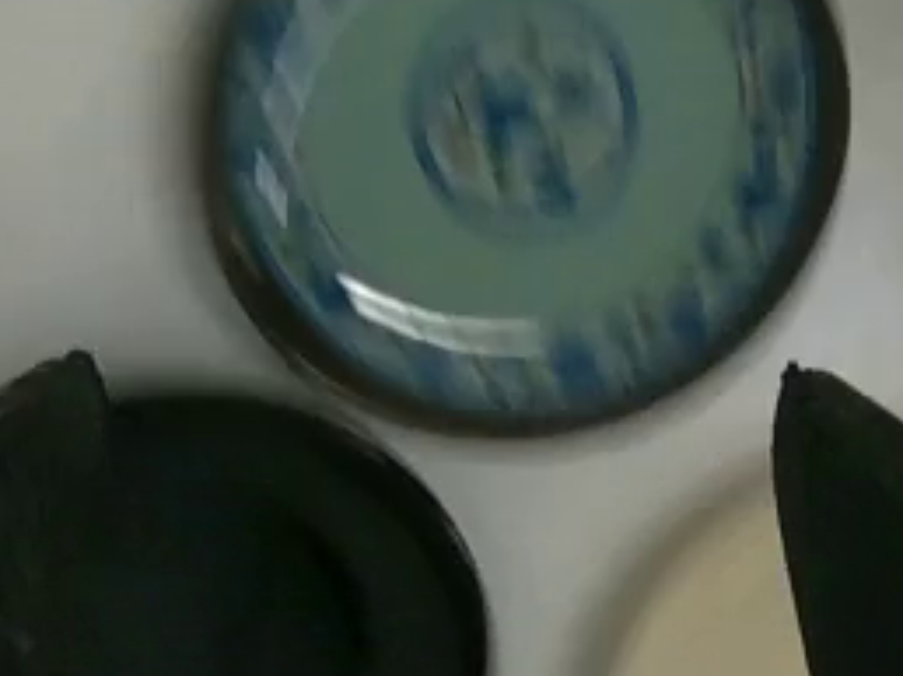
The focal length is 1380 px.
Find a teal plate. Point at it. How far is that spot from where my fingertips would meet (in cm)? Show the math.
Where the fingertips would meet: at (448, 400), depth: about 14.9 cm
Teal plate: at (523, 131), depth: about 32.7 cm
Ahead = object depth - fingertip depth = 32.7 - 14.9 = 17.8 cm
Right of the fingertips: about 1.0 cm
Down from the fingertips: about -4.2 cm
Total distance = sqrt(ahead^2 + right^2 + down^2) = sqrt(17.8^2 + 1.0^2 + (-4.2)^2) = 18.3 cm
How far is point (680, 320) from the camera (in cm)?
34.2
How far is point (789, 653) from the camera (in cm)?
36.6
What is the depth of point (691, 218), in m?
0.34
